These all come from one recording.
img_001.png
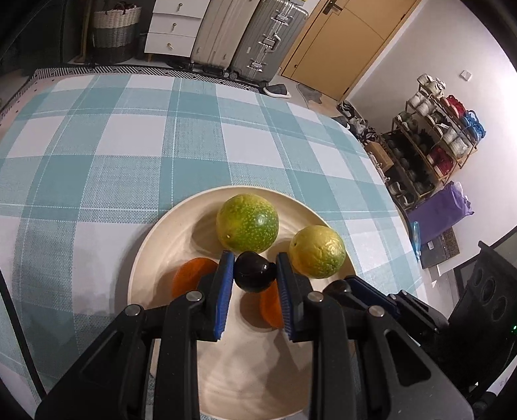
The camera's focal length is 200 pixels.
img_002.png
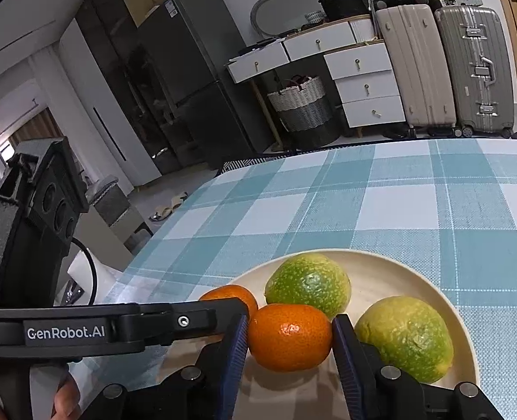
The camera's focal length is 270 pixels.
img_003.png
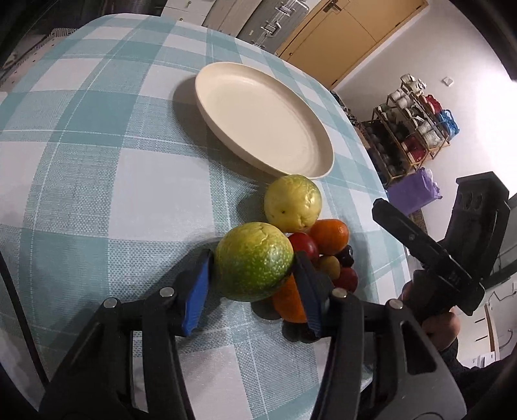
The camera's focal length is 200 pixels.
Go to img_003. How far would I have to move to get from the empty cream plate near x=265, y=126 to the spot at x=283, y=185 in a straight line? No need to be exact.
~13 cm
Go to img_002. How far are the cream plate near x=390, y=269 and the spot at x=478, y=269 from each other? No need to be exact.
~7 cm
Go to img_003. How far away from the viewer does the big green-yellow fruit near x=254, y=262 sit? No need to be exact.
~11 cm
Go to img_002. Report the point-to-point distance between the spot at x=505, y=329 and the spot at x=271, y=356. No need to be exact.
~15 cm
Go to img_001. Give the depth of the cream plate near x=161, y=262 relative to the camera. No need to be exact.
~14 cm
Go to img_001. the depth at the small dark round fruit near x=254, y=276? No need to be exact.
~12 cm
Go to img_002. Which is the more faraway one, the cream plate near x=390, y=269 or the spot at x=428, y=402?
the cream plate near x=390, y=269
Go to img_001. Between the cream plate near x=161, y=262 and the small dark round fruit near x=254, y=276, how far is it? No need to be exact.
~8 cm
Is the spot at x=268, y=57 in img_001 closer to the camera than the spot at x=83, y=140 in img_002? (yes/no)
yes
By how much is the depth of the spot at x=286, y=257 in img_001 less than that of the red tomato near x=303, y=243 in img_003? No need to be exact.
5 cm
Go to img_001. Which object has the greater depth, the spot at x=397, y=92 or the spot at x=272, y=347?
the spot at x=397, y=92
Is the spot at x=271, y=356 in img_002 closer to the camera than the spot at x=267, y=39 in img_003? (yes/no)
yes
